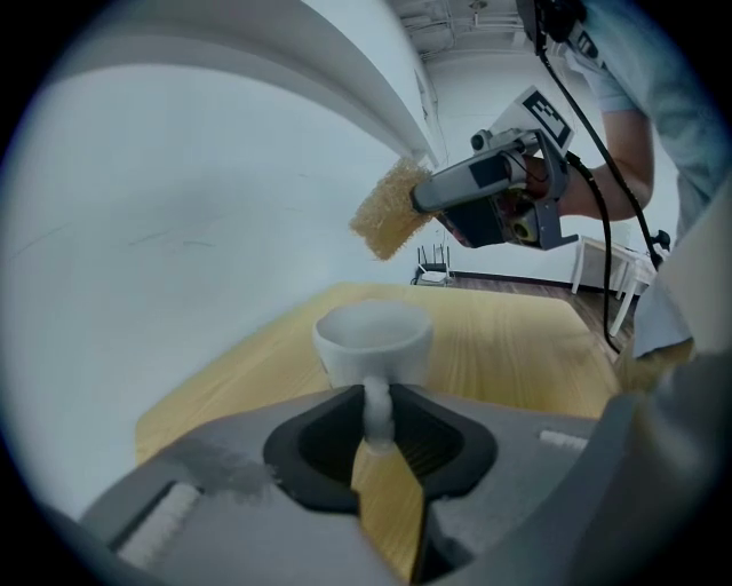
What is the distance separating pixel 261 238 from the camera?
1.061 feet

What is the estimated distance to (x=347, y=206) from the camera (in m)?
0.572

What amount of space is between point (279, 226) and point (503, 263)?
2662 millimetres

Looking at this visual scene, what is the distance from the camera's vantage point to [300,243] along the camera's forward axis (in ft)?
1.372

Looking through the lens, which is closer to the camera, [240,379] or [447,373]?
[447,373]

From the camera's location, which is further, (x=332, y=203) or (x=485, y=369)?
(x=332, y=203)

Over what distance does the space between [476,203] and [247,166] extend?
410 millimetres

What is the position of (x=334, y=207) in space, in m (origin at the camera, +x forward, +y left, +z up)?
(0.515, 0.108, 0.288)

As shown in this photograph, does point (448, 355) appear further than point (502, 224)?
Yes

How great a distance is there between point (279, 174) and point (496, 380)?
54.3cm

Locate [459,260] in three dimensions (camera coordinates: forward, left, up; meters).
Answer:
(2.181, -1.245, 0.504)

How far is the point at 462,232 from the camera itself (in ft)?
0.551

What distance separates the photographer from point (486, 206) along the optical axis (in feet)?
0.478

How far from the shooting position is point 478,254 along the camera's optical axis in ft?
6.801

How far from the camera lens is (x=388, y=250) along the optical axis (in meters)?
0.148

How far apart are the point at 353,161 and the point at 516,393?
0.787 m

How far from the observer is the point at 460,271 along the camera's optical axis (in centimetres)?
223.6

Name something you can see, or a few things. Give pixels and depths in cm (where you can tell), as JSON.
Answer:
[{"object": "scrubber", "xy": [389, 211], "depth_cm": 13.1}, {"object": "cup", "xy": [374, 335]}]
